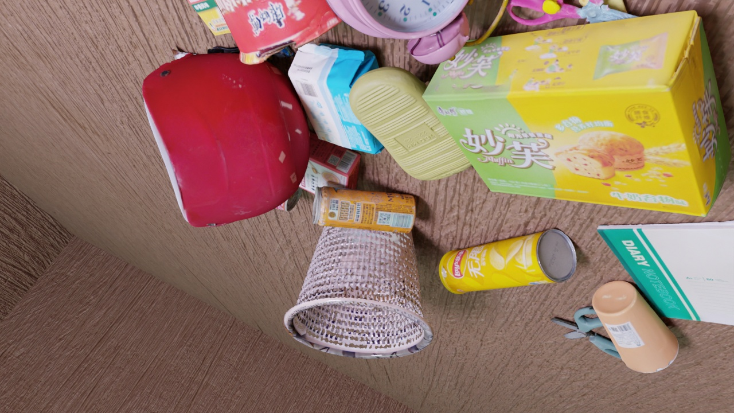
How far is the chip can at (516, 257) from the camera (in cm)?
75.8
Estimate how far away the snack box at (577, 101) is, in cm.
45.4
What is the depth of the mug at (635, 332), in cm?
72.3
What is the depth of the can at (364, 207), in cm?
77.0
